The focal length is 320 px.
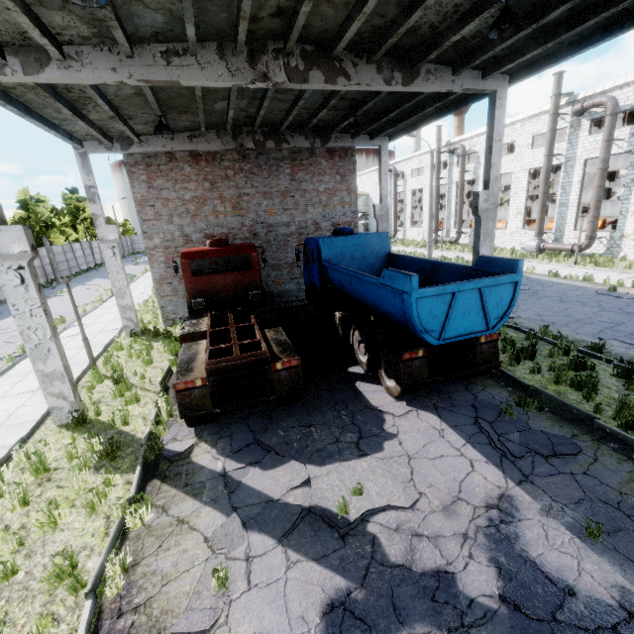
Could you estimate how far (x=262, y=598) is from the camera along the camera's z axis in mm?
4016

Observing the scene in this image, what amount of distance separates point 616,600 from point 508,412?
345 centimetres

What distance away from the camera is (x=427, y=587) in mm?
3982

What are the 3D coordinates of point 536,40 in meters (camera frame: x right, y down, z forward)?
(5.10, -6.44, 7.38)

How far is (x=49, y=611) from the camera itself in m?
4.07

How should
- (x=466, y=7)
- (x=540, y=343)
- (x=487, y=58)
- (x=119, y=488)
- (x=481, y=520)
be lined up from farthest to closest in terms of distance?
(x=540, y=343) > (x=487, y=58) > (x=466, y=7) > (x=119, y=488) > (x=481, y=520)

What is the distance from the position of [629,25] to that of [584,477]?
29.8 ft

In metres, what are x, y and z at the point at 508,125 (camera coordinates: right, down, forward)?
(17.25, -17.25, 28.53)

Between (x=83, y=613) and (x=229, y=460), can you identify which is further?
(x=229, y=460)

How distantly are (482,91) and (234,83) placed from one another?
7141mm

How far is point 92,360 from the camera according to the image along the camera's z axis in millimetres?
10680

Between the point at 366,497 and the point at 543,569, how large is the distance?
7.91ft

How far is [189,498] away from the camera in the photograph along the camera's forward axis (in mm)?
5582

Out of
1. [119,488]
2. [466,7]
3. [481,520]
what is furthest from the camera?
[466,7]

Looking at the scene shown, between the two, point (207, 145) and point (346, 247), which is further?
point (207, 145)

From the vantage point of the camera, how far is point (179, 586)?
423 centimetres

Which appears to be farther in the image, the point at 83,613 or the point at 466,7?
the point at 466,7

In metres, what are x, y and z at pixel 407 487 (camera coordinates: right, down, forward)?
(1.54, 2.91, 5.40)

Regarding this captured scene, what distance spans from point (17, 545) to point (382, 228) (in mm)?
16594

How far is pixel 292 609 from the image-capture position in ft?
12.7

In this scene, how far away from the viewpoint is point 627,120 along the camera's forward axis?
2994cm

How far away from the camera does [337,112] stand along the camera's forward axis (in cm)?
1230

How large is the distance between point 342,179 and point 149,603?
54.4ft
